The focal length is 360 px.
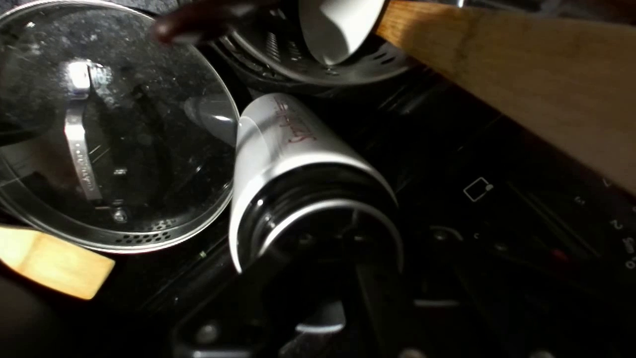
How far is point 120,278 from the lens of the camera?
0.398 meters

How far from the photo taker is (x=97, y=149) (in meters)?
0.285

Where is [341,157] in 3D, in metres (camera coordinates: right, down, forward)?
(0.009, -0.009, 0.150)

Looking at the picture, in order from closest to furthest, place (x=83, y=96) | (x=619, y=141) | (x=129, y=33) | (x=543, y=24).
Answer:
(x=619, y=141) → (x=543, y=24) → (x=83, y=96) → (x=129, y=33)

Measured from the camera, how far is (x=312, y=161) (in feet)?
0.483

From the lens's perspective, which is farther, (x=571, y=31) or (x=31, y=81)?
(x=31, y=81)

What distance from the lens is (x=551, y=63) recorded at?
0.082 metres

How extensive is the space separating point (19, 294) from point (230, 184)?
23.1 cm

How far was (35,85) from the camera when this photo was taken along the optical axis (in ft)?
0.991

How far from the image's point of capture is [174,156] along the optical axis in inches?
13.64

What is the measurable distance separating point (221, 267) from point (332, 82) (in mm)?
295

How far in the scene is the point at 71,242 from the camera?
35.0cm

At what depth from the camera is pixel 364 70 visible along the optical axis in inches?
7.04

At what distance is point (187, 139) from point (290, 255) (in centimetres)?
26.2

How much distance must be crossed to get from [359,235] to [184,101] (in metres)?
0.255

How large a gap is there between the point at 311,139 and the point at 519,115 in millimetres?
98

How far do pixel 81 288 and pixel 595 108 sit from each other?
448 millimetres

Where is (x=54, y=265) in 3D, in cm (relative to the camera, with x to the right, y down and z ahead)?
(-26.3, 8.5, 36.1)

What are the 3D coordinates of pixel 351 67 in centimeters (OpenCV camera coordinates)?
(1.6, -5.7, 18.6)

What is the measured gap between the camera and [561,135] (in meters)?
0.077

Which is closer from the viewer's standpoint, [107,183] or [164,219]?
[107,183]

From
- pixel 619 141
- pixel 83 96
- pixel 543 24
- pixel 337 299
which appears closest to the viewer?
pixel 619 141

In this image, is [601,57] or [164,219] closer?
[601,57]
